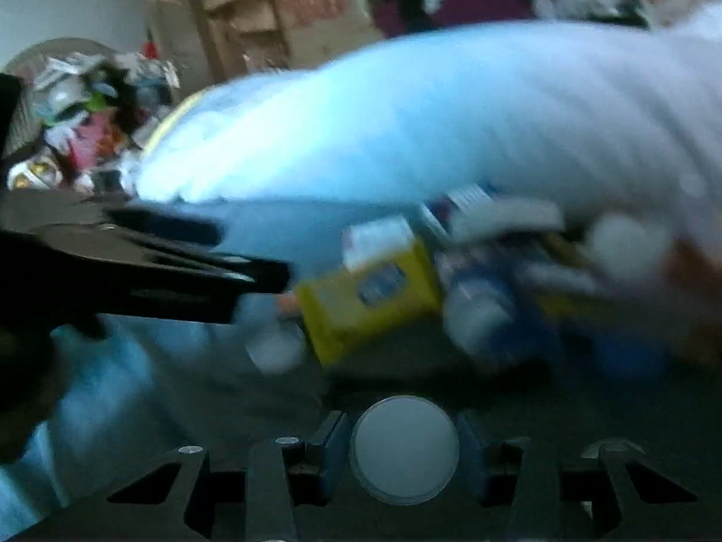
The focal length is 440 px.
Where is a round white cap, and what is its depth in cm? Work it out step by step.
Location: (405, 449)
Endpoints: (399, 505), (410, 396)
Apparent size = √((410 − 399)² + (505 − 396)²) = 110 px
Physical size ≈ 3.3 cm
Distance from the camera = focal length × physical size / apparent size = 440 × 3.3 / 110 = 13.2 cm
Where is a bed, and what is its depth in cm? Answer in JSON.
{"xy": [661, 442], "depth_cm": 16.2}
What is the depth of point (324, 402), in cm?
23.9
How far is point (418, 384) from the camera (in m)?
0.231
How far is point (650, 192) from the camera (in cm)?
29.5
